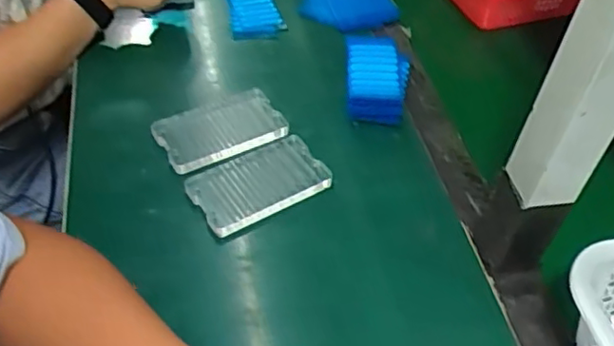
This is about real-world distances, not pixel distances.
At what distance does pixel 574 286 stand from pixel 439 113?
0.263 m

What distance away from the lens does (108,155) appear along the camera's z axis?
1.907ft

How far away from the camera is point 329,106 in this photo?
25.84 inches

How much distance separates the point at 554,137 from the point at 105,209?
368mm

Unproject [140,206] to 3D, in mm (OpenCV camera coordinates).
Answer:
(-147, 30, 557)

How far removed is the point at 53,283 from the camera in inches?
15.76

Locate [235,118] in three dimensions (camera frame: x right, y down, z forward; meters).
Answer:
(-0.072, -0.055, 0.632)

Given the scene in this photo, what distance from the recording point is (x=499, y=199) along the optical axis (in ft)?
1.645

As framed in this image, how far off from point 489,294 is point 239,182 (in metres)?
0.237

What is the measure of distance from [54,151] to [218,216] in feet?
1.293

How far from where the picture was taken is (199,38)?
2.472 ft

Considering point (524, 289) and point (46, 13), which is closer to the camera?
point (524, 289)

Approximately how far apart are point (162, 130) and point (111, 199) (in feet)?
0.301

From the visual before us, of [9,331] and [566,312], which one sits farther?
[566,312]

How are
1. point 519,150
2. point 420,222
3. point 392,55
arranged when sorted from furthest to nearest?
1. point 392,55
2. point 420,222
3. point 519,150

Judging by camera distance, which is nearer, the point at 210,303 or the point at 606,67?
the point at 606,67

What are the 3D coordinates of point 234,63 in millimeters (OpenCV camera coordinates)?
(-84, -127, 732)

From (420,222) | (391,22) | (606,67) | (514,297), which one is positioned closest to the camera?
(606,67)

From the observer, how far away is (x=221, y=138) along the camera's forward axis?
24.17 inches

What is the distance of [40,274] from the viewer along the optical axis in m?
0.402

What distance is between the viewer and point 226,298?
0.503 meters

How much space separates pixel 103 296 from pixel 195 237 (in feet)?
0.508

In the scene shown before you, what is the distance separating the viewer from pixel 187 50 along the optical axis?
75.3cm
